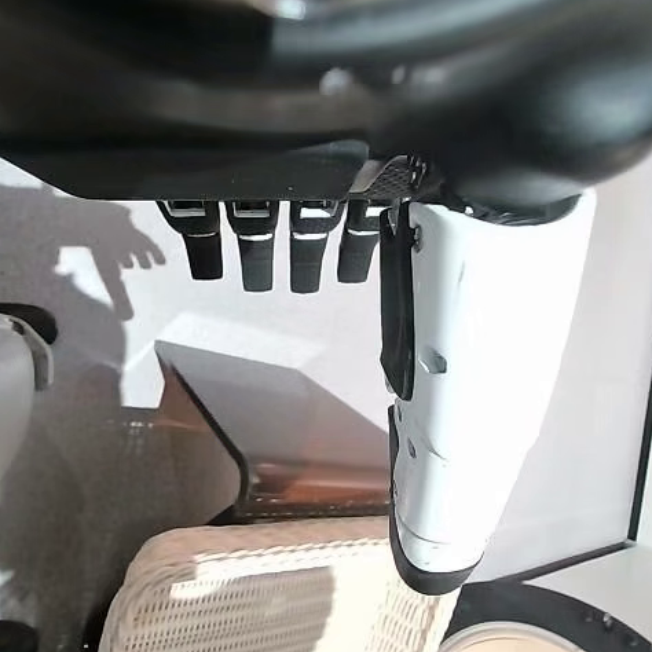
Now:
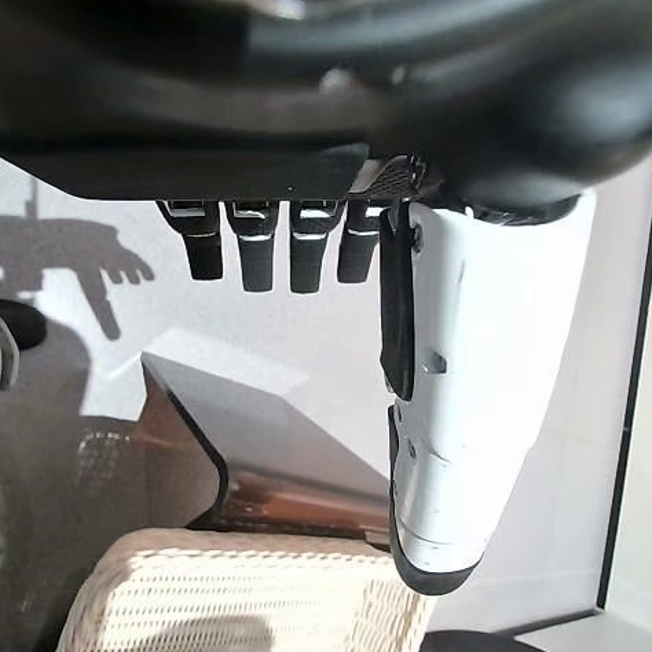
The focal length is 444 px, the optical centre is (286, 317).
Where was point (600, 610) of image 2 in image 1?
[631, 542]
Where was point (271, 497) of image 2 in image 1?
[292, 485]
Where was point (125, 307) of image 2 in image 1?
[138, 292]
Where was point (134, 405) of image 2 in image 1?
[153, 393]
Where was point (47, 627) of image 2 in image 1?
[95, 605]
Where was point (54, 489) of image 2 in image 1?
[86, 479]
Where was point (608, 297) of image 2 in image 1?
[635, 230]
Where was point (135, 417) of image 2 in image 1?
[155, 404]
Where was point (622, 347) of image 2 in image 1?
[651, 281]
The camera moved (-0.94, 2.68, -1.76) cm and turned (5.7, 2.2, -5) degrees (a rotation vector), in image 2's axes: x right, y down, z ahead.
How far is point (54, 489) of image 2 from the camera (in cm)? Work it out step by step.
Match in image 1: (86, 479)
Lens distortion: small
With the camera's turn undone = (86, 479) rotated by (-5.7, -2.2, 5) degrees = (40, 515)
Disparity in y = 515 - 489 = 26 px
Pixels from centre = 515 - 317 = 198 px
Depth = (focal length × move down - pixels from centre × move ahead) / disparity = (444 × 2.68 - 198 × (-1.76)) / 26 = (1189.92 - (-348.48)) / 26 = 1538.4 / 26 = 59.2 cm
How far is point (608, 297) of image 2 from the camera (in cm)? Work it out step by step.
Match in image 1: (635, 230)
Lens distortion: small
With the camera's turn undone = (635, 230) rotated by (-5.7, -2.2, 5) degrees = (609, 306)
Disparity in y = 306 - 297 = 9 px, too small to triangulate
Depth ≈ 138.8 cm
